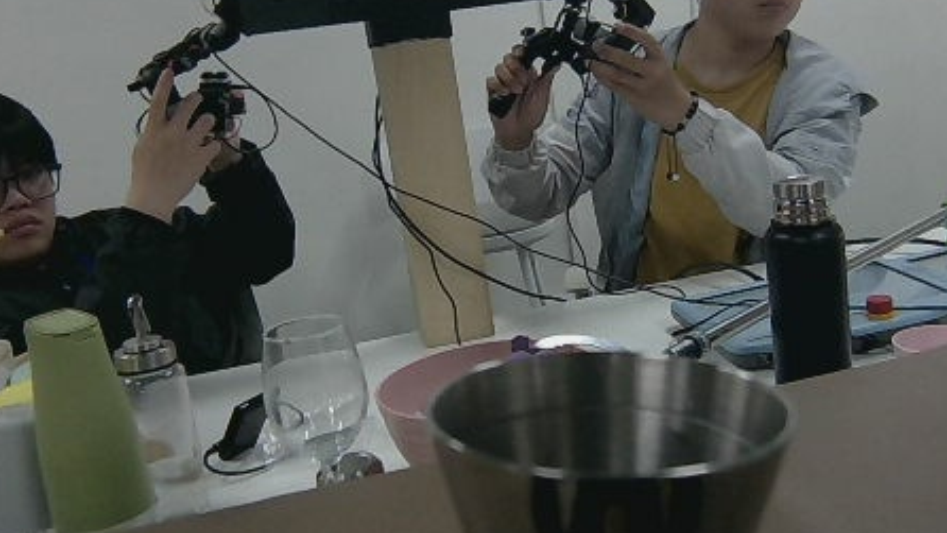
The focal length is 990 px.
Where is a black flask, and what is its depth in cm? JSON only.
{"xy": [805, 241], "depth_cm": 87.4}
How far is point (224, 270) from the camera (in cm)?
160.1
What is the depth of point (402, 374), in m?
0.911
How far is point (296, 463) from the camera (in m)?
0.966
